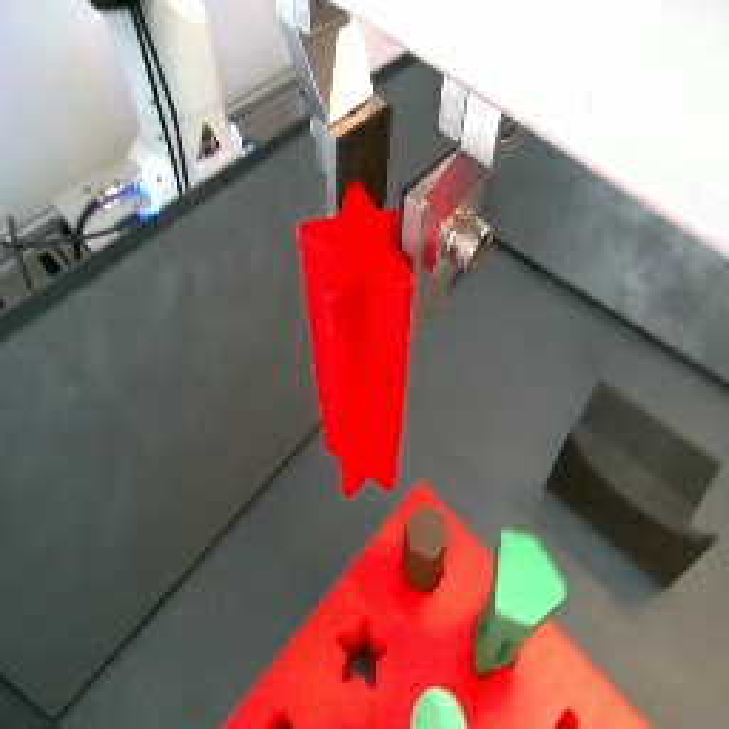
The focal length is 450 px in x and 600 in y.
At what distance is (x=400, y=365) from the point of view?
5.51 inches

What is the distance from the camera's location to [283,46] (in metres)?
1.010

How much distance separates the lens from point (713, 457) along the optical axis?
1.384ft

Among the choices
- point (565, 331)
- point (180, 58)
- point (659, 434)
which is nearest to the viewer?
point (659, 434)

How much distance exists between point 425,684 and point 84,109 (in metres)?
0.820

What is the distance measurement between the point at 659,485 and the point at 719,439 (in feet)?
0.322

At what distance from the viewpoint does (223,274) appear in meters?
0.438

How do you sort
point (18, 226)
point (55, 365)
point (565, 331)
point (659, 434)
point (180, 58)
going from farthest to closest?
point (18, 226)
point (565, 331)
point (180, 58)
point (659, 434)
point (55, 365)

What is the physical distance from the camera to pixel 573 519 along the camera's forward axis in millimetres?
434

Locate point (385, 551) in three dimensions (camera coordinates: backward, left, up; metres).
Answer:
(-0.371, -0.025, -0.114)

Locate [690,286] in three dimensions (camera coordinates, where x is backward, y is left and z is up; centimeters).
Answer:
(-52.1, -39.5, 7.2)

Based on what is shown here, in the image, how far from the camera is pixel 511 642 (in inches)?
11.39

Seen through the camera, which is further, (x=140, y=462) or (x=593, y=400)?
(x=593, y=400)

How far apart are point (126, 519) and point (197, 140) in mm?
367

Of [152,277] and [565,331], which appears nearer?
[152,277]

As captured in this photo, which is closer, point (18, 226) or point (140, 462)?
point (140, 462)

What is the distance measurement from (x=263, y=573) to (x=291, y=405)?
0.129 meters

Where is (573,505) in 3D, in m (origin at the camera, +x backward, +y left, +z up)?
(-0.434, -0.213, -0.101)

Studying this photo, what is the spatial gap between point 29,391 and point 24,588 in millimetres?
115

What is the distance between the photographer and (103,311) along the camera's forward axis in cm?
38.2

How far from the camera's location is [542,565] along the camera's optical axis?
259 millimetres

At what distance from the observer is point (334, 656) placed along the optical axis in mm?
331

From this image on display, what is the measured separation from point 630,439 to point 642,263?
191mm
